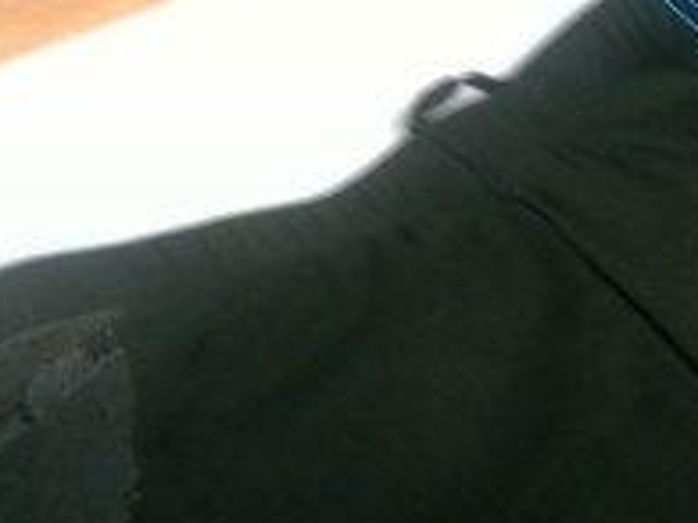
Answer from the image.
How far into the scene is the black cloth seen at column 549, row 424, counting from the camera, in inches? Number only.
7.0

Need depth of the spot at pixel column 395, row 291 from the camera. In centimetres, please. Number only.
20.1

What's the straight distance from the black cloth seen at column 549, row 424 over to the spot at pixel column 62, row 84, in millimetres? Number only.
171

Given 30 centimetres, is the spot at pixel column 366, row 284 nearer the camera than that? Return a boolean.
true

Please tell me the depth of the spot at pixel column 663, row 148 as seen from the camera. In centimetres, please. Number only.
24.1

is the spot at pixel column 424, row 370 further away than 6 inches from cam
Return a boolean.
true

